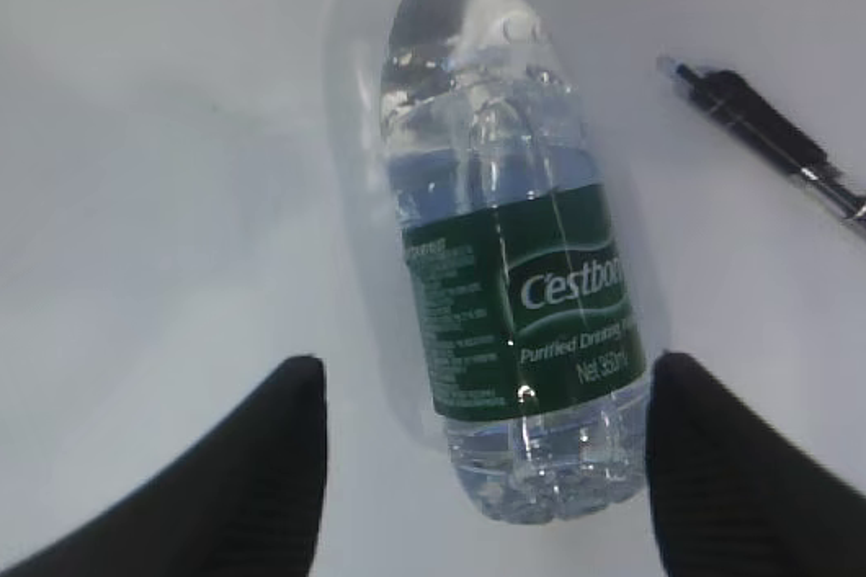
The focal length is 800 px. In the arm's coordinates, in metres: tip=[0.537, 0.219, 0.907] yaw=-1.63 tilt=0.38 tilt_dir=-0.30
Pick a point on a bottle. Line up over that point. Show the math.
Bottle: pixel (523, 304)
Spot straight below the gripper: (452, 322)
Gap right in the image: about 0.018 m
Gap up in the image: about 0.005 m
Image right, in the arm's axes = (cos(yaw), sin(yaw)) = (cos(-1.63), sin(-1.63)) = (-0.059, -0.998)
Image up, in the arm's axes = (-sin(yaw), cos(yaw)) = (0.998, -0.059)
Move = gap right * image right + gap up * image up = 0.018 * (-0.059, -0.998) + 0.005 * (0.998, -0.059) = (0.004, -0.018) m
New position = tip + move = (0.537, 0.219) + (0.004, -0.018) = (0.541, 0.201) m
Length of the move = sqrt(0.004^2 + (-0.018)^2) = 0.018 m
Already lined up (within 0.02 m)? 0.018 < 0.02, so yes
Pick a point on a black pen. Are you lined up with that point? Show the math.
Black pen: pixel (723, 95)
Spot straight below the gripper: (452, 322)
Gap right in the image: about 0.091 m
Gap up in the image: about 0.067 m
Image right, in the arm's axes = (cos(yaw), sin(yaw)) = (cos(-1.63), sin(-1.63)) = (-0.059, -0.998)
Image up, in the arm's axes = (-sin(yaw), cos(yaw)) = (0.998, -0.059)
Move = gap right * image right + gap up * image up = 0.091 * (-0.059, -0.998) + 0.067 * (0.998, -0.059) = (0.061, -0.095) m
New position = tip + move = (0.537, 0.219) + (0.061, -0.095) = (0.598, 0.124) m
Length of the move = sqrt(0.061^2 + (-0.095)^2) = 0.113 m
Lined up (within 0.02 m)? 0.113 >= 0.02, so no
